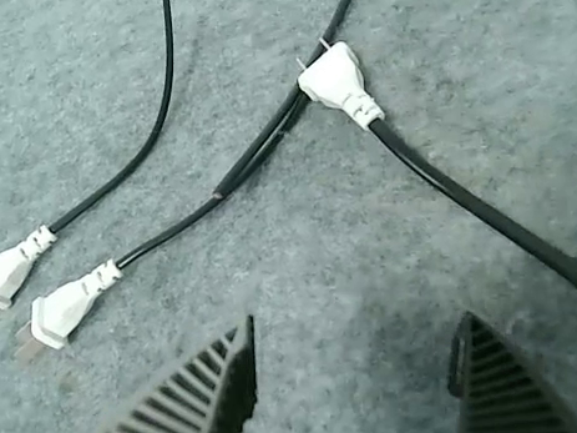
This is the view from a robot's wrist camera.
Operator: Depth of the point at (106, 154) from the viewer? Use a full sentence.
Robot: The distance between the lens and the point at (106, 154) is 0.270 meters.
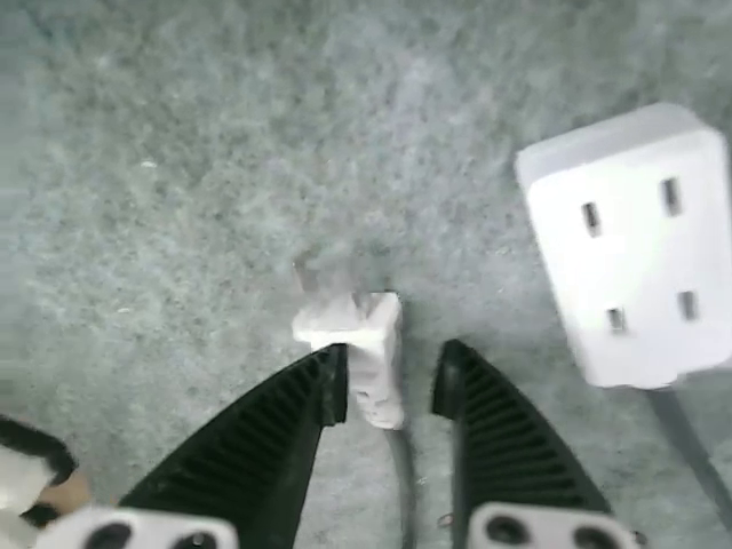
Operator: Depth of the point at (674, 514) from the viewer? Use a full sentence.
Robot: The distance between the lens and the point at (674, 514) is 0.143 meters.
